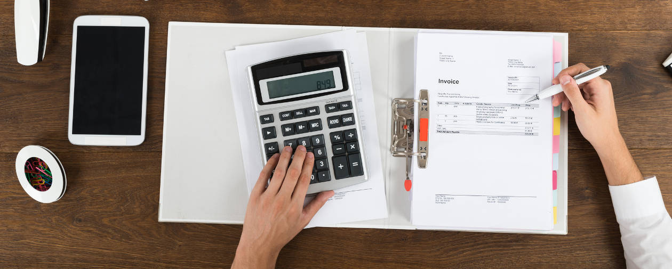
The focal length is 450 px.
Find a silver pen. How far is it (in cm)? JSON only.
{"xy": [576, 78], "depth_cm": 65.7}
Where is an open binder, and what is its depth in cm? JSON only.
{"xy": [222, 146], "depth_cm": 70.4}
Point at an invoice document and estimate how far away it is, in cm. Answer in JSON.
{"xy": [485, 132], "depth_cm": 68.9}
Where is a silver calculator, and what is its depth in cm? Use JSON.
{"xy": [310, 114], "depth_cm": 66.5}
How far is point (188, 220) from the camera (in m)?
0.703
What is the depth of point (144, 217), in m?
0.707
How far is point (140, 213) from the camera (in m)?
0.708
